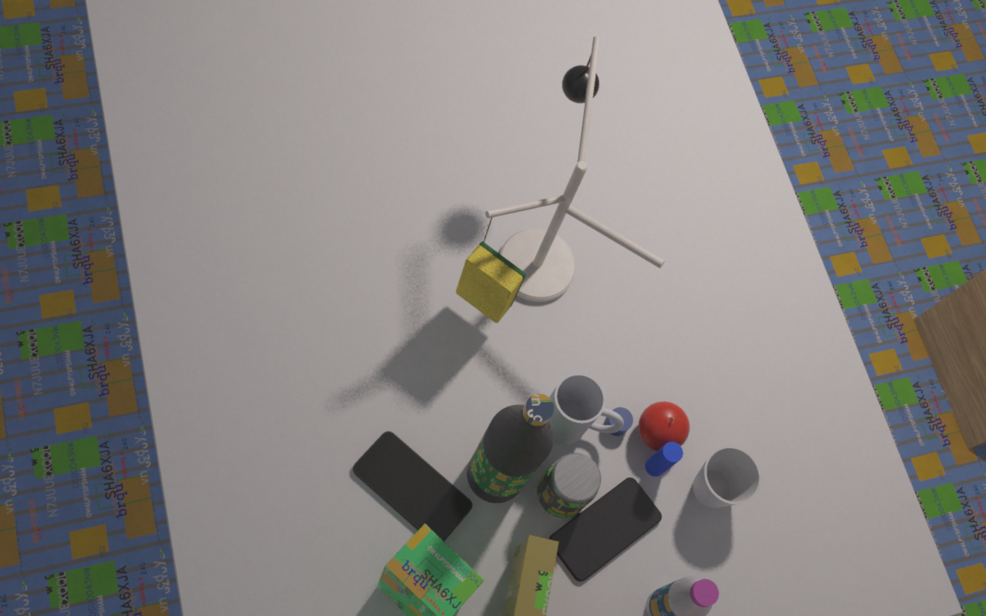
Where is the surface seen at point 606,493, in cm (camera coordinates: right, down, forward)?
(14.8, 24.1, 138.0)

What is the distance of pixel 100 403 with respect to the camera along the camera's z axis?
7.155 feet

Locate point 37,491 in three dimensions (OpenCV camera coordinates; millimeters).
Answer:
(-901, 363, 2097)

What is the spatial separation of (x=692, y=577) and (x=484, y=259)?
1.490 ft

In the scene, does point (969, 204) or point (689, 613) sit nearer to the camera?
point (689, 613)

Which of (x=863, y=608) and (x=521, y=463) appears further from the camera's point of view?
(x=863, y=608)

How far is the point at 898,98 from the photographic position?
2.791 meters

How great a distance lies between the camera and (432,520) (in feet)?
4.367

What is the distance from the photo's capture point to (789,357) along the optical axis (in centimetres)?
150.1

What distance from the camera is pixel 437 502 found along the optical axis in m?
1.340

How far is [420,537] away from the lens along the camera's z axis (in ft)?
3.813

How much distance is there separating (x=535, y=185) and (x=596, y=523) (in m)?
0.497

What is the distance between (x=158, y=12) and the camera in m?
1.558

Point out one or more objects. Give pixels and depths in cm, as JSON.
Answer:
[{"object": "mug", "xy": [579, 406], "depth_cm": 141.7}, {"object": "box", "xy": [428, 577], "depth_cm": 114.7}]

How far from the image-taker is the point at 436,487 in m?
1.347

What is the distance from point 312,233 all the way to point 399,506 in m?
0.398

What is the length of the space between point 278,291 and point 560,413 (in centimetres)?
41.7

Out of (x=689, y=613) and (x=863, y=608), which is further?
(x=863, y=608)
